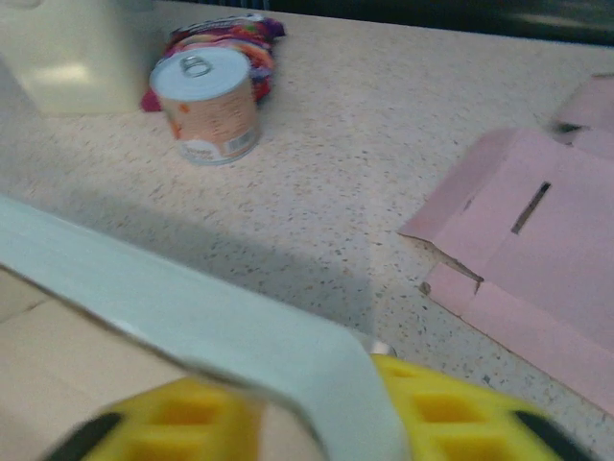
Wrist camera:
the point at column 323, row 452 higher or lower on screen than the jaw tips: Lower
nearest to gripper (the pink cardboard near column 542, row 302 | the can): The pink cardboard
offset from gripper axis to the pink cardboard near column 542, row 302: Right 0.129 m; down 0.054 m
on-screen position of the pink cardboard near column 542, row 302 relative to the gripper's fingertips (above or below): Above
